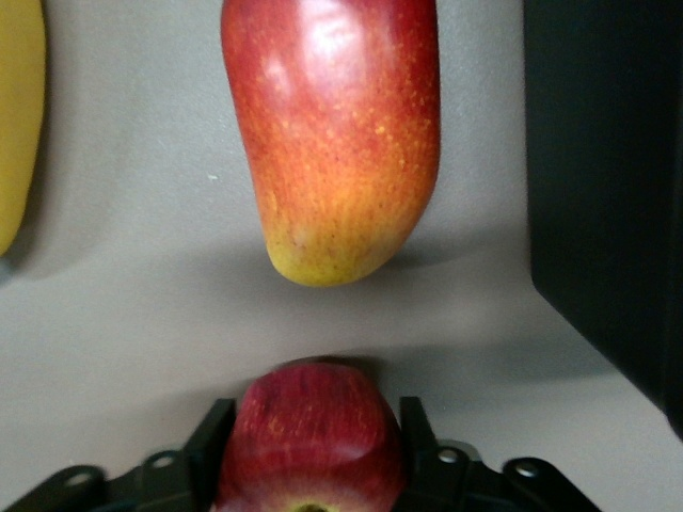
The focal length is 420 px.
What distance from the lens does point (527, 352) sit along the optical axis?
17.5 cm

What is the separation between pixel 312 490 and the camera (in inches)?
4.66

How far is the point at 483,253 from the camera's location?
0.168m

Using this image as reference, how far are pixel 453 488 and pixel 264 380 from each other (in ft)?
0.254

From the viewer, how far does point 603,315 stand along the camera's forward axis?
4.39 inches

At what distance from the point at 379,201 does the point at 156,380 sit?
0.439 feet

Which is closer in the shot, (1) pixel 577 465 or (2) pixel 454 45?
(2) pixel 454 45

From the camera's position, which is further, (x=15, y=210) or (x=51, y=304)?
(x=51, y=304)

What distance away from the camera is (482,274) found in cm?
16.9

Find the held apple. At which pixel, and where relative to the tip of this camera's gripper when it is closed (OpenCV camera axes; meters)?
(336,140), offset (0.008, -0.093, -0.057)

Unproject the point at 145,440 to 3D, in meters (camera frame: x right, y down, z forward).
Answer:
(-0.091, 0.082, 0.187)

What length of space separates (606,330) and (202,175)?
0.484ft

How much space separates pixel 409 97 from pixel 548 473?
10.2 cm

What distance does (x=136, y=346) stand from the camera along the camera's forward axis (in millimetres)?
179

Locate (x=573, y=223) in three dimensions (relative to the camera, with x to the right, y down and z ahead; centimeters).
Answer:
(7.0, -1.1, 12.5)

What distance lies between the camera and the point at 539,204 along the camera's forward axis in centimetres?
15.1

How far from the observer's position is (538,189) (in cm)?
15.1

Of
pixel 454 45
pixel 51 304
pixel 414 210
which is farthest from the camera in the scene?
pixel 51 304
